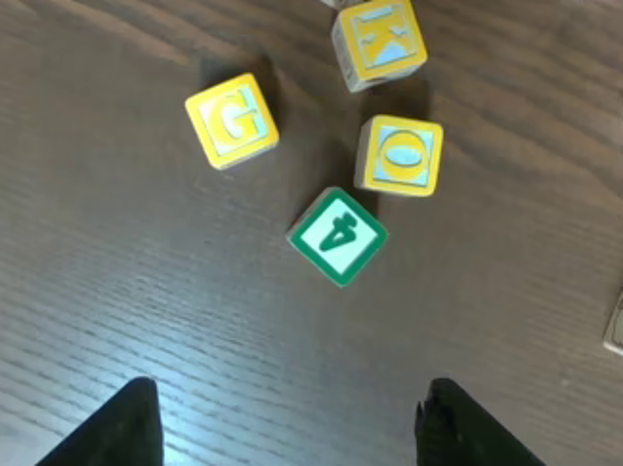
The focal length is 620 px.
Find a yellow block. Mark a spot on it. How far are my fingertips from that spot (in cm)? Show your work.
Where the fingertips would meet: pixel (278, 415), depth ≈ 9.5 cm
Yellow block: pixel (228, 109), depth ≈ 24.9 cm
Ahead = object depth − fingertip depth = 24.9 − 9.5 = 15.4 cm
Right of the fingertips ≈ -2.2 cm
Down from the fingertips ≈ -6.8 cm
Distance = √(ahead² + right² + down²) = √(15.4² + (-2.2)² + (-6.8)²) = 17.0 cm
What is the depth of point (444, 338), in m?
0.283
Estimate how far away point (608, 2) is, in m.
0.286
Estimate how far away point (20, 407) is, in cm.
27.5
